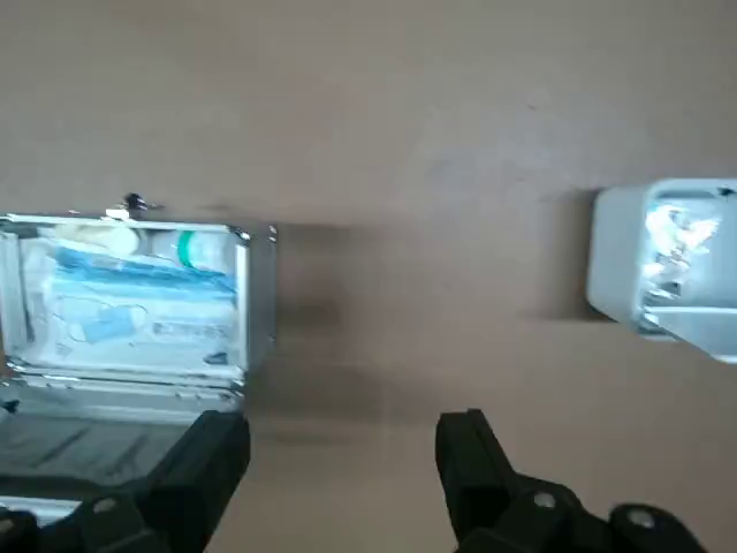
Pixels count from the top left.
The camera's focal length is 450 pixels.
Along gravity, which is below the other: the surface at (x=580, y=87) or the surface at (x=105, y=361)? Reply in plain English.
It's the surface at (x=580, y=87).
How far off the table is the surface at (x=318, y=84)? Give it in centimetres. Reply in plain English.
Its height is 0.0 centimetres.
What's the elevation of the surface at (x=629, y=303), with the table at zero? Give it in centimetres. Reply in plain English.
It's 10.0 centimetres up.
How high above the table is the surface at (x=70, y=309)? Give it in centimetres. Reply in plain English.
It's 10.9 centimetres up.
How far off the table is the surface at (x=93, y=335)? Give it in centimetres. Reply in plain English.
Its height is 11.0 centimetres.
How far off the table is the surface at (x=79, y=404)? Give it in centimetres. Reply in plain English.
It's 12.0 centimetres up.
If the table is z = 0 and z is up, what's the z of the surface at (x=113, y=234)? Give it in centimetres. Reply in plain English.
Its height is 10.3 centimetres.
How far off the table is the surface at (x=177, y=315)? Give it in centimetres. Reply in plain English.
Its height is 10.6 centimetres.
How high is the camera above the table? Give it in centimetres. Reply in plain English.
It's 52.4 centimetres up.
